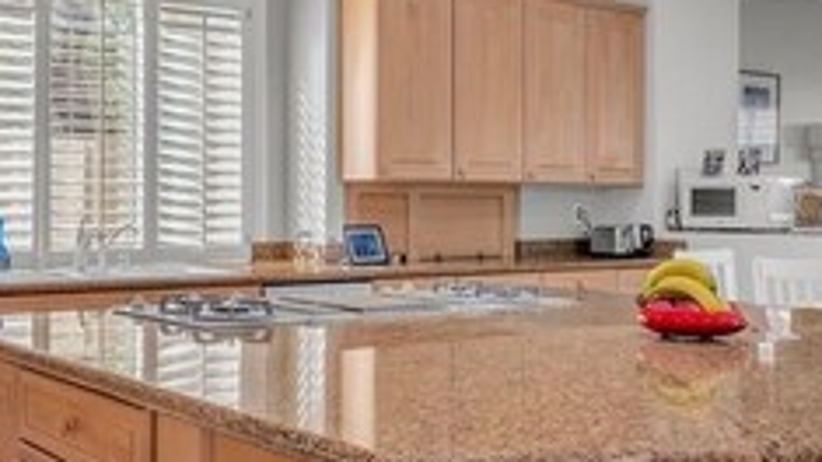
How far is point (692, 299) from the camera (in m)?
2.287
